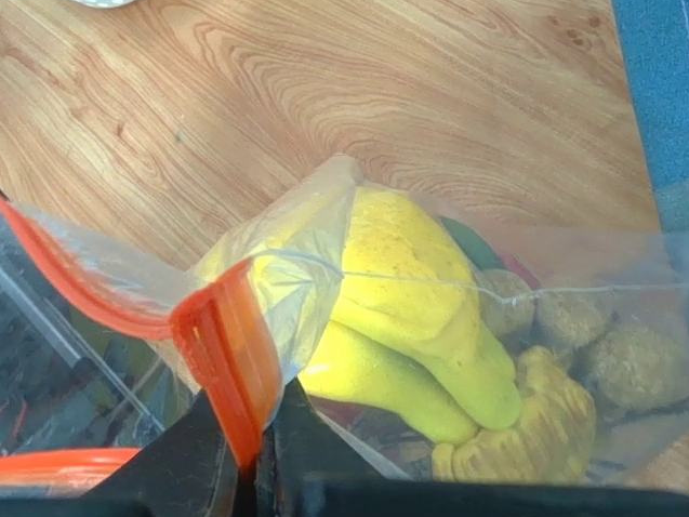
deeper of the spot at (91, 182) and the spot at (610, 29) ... The spot at (91, 182).
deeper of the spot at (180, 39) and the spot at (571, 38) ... The spot at (180, 39).
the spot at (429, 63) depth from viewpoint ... 37.7cm.
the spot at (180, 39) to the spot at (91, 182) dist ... 10.6cm.
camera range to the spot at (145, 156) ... 42.7cm.
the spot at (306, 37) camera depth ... 40.1cm.
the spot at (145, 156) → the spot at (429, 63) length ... 17.9cm.
